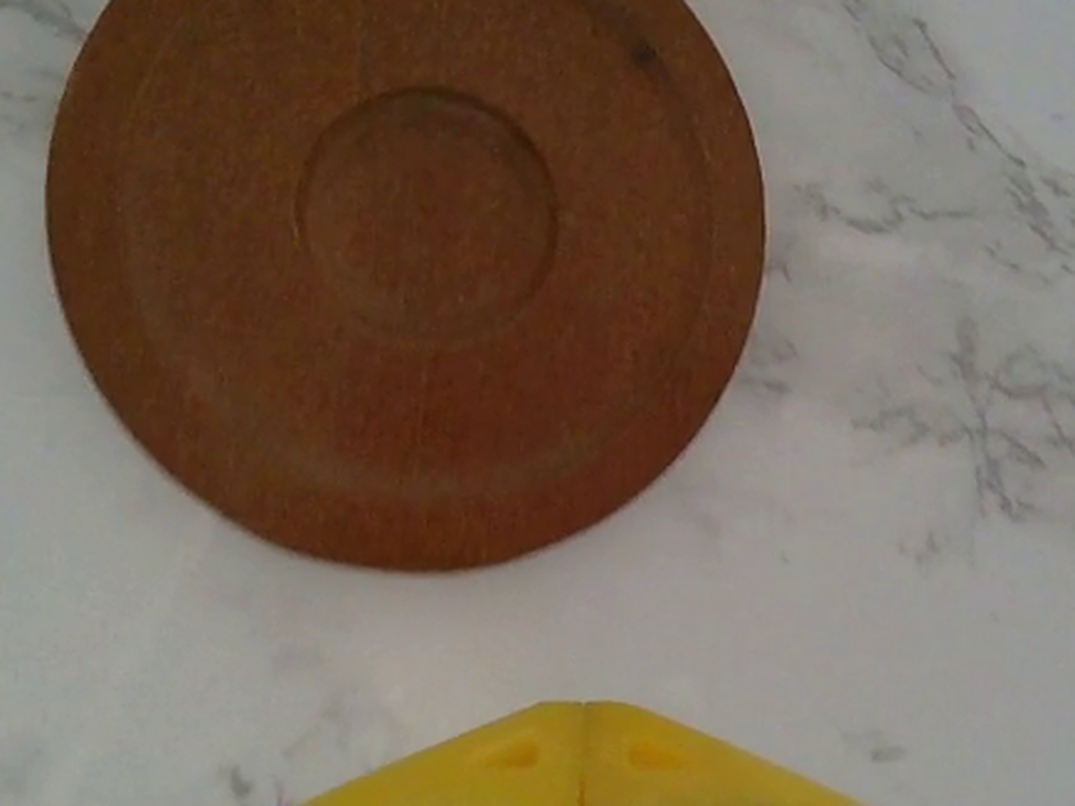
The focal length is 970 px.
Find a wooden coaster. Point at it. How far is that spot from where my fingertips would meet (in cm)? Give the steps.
Where the fingertips would meet: pixel (583, 757), depth ≈ 9.5 cm
Wooden coaster: pixel (405, 203), depth ≈ 15.1 cm
Ahead = object depth - fingertip depth = 15.1 - 9.5 = 5.6 cm
Right of the fingertips ≈ -2.7 cm
Down from the fingertips ≈ -6.9 cm
Distance = √(ahead² + right² + down²) = √(5.6² + (-2.7)² + (-6.9)²) = 9.3 cm
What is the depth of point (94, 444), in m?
0.15
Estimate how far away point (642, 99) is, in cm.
15.5
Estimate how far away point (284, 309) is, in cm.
14.6
